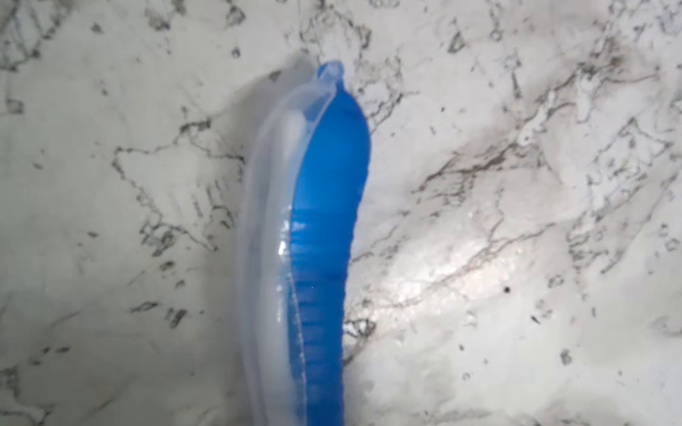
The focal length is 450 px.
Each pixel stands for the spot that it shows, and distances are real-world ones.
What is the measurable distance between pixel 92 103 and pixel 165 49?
0.058 ft

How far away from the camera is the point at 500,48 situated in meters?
0.110

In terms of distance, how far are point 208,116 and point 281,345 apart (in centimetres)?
4.6

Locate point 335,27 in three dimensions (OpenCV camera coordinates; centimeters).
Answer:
(-0.2, -3.7, 9.8)

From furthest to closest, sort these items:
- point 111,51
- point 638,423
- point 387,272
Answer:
point 638,423 → point 387,272 → point 111,51

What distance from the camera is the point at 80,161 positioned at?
0.085m

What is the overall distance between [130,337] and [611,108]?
126 mm

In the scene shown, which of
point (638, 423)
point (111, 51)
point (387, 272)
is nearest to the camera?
point (111, 51)

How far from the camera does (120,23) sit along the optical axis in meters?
0.085

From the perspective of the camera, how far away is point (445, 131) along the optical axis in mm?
108

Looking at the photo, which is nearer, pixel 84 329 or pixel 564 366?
pixel 84 329

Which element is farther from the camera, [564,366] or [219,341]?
[564,366]

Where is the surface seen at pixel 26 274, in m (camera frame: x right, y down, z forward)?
(-0.063, 0.012, 0.084)

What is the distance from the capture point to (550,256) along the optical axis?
12.0 centimetres

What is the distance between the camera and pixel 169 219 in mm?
91

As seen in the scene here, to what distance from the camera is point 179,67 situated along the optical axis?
89 millimetres

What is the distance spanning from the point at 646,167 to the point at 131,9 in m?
0.130

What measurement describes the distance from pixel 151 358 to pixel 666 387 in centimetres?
14.1

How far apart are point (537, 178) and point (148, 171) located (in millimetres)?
92

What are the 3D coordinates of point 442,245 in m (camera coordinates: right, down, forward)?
(0.024, 0.007, 0.111)

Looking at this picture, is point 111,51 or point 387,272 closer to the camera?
point 111,51

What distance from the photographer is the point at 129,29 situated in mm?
85

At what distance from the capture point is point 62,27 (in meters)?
0.082
